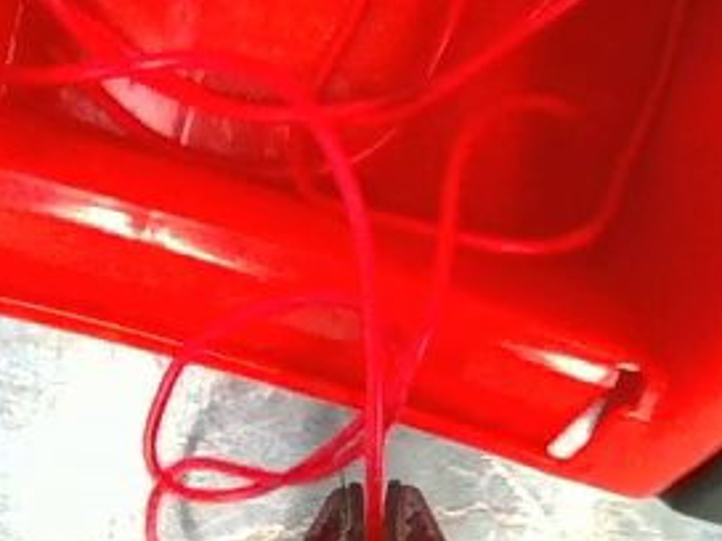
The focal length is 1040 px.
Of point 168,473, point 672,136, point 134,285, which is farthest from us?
point 168,473

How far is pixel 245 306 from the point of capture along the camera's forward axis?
13.2 cm

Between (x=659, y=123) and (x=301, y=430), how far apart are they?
75mm

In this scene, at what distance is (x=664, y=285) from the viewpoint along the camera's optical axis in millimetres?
135

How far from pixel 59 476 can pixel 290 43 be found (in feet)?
0.263

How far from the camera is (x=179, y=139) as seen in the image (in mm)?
163

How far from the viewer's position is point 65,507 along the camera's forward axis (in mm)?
174

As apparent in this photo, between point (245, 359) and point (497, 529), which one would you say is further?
point (497, 529)

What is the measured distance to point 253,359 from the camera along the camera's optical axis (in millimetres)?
137

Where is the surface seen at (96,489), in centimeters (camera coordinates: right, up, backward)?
(-4.5, -3.7, -17.4)

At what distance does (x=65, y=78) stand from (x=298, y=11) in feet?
0.120

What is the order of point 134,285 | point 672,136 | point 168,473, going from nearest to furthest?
point 134,285
point 672,136
point 168,473

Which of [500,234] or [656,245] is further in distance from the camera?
[500,234]

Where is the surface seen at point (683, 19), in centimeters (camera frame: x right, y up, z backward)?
(5.0, 3.8, -16.3)

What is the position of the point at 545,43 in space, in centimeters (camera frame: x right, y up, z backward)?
(2.9, 3.5, -16.5)

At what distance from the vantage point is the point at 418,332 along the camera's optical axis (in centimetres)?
13.0

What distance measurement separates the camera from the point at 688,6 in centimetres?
16.3

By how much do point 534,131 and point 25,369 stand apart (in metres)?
0.091

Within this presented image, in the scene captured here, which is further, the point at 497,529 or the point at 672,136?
the point at 497,529

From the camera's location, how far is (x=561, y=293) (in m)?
0.142

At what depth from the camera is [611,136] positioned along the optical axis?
16.7 cm

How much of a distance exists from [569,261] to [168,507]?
78mm
